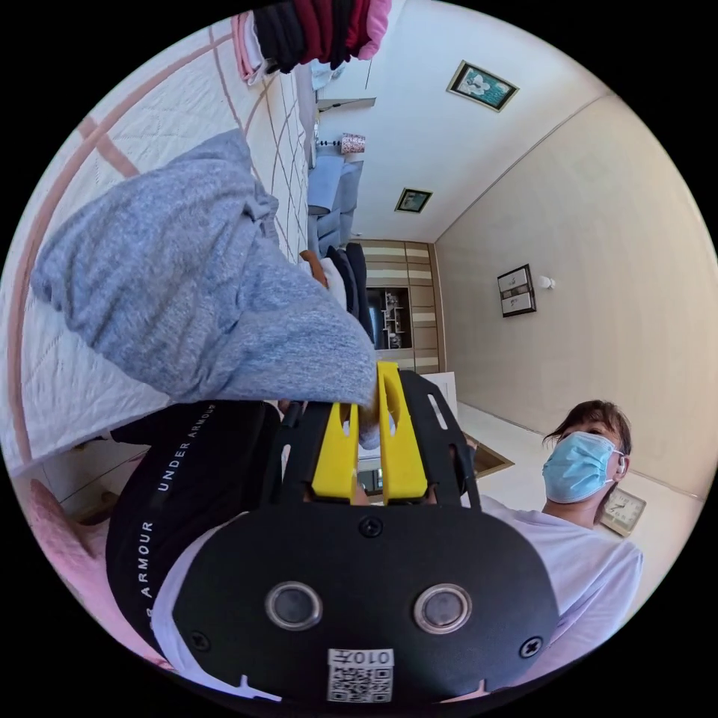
Distance from camera: which is greater, the point at x=474, y=274 or the point at x=330, y=419?
The point at x=474, y=274
Distance from camera to the point at x=481, y=244: does it exceed 4.9 feet? Reply YES or NO.
YES
Measure the point at x=330, y=419 to the point at x=481, y=244, straight line. Report lengths in feet. A rough figure will do.
12 feet
When you look at this picture and think about how far things are from the camera, which would you say is nearer, the point at x=441, y=212 or the point at x=532, y=253?
The point at x=532, y=253
Report the depth value at the point at x=422, y=293. Report lengths in feet. A rough figure will do.
13 feet
